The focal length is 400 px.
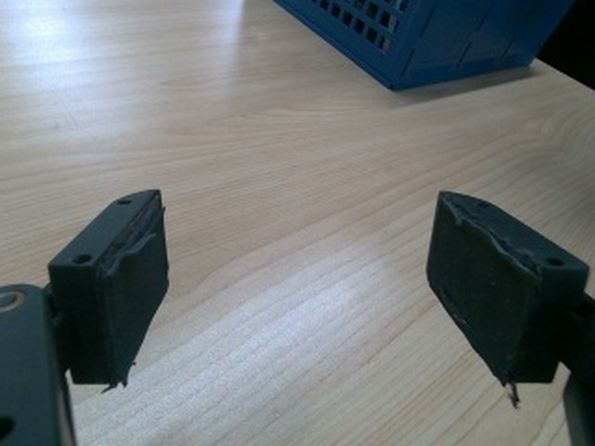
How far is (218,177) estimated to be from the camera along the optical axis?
9.37 inches

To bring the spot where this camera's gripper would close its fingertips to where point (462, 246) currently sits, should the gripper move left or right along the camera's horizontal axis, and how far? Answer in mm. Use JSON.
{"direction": "right", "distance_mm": 34}

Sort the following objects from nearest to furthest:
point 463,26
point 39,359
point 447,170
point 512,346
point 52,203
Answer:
point 39,359
point 512,346
point 52,203
point 447,170
point 463,26

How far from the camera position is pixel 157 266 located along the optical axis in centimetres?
9.4

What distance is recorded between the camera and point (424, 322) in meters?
0.205

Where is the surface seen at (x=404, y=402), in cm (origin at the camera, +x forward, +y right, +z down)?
(17.4, 4.5, 7.7)

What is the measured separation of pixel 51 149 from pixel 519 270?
0.776ft

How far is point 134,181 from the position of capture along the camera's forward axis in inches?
8.63

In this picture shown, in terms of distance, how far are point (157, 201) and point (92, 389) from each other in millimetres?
95

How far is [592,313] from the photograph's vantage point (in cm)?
7.3

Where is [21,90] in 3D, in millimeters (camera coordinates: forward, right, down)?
(247, -178, -86)

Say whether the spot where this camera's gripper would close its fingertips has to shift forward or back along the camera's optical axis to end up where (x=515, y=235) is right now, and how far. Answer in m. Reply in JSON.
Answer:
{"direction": "back", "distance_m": 0.029}

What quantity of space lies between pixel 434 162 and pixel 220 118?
160 millimetres

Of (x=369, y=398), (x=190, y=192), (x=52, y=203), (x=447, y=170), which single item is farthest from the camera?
(x=447, y=170)

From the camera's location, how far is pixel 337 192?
0.837 ft

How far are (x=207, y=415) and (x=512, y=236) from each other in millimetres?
124

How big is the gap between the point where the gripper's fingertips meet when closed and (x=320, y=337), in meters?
0.085

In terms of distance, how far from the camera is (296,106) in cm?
31.1

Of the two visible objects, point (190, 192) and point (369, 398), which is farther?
point (190, 192)

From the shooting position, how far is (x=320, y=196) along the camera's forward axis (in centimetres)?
24.9

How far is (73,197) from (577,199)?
0.348 m

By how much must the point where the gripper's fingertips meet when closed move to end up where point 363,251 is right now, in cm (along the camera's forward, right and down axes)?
(11.4, 3.3, 1.0)

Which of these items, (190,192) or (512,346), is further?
(190,192)

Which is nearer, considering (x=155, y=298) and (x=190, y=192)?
(x=155, y=298)

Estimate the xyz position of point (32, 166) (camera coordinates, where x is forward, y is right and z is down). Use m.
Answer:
(0.208, -0.144, -0.031)

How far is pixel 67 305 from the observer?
6.9cm

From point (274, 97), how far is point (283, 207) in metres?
0.117
